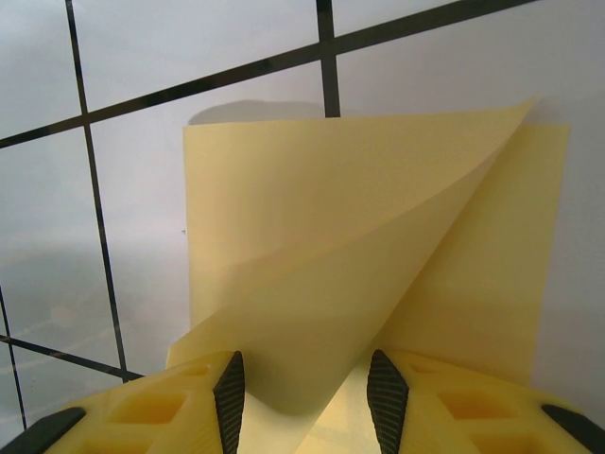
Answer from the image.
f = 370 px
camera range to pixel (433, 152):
7.9 cm
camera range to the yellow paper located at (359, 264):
8.8 cm
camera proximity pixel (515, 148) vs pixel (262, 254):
Pixel (515, 148)
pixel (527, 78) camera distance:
6.9 cm
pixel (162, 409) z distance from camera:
7.2 cm
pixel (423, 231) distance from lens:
8.2 cm
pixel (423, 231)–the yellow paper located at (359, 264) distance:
1.7 cm
